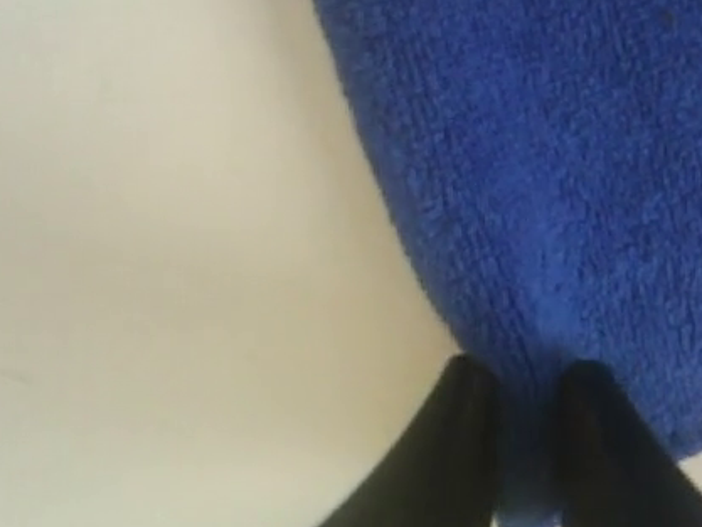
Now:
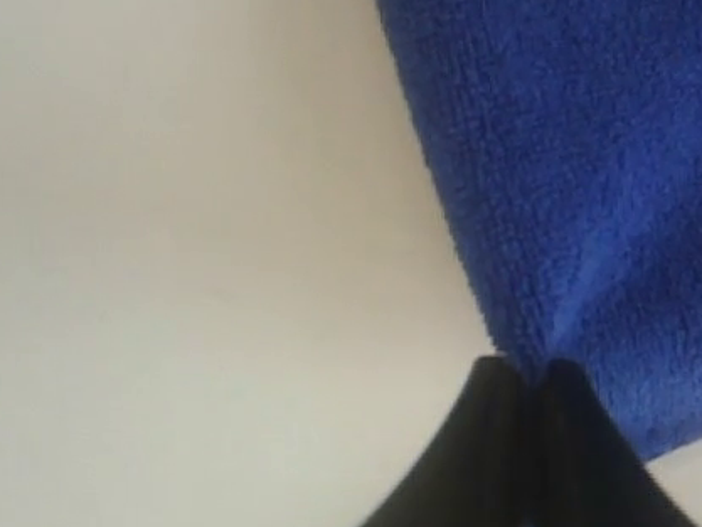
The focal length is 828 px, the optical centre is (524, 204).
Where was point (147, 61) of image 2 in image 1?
out of view
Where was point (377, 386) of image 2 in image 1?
[250, 483]
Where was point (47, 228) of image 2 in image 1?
out of view
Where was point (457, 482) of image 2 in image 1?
on the gripper
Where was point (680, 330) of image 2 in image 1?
moved
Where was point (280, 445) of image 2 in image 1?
out of view
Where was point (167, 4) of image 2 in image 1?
out of view
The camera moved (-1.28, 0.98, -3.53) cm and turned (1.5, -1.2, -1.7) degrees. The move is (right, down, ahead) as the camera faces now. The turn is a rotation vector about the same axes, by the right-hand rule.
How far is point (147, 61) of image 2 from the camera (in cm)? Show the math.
Same point in image 1: out of view, so can't triangulate
Estimated depth: about 15.8 cm
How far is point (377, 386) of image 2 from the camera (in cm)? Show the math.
Same point in image 1: (250, 483)
Lens distortion: small
Corrected for the turn = (250, 483) rotated by (-1.5, 1.2, 1.7) degrees = (258, 497)
Disparity in x = 258 - 377 = -119 px
Pixels from centre = 258 - 524 = -266 px
Depth = (focal length * move right - pixels from centre * move ahead) / disparity = (828 * (-1.28) - (-266) * (-3.53)) / (-119) = (-1059.84 - 938.98) / (-119) = -1998.82 / (-119) = 16.8 cm
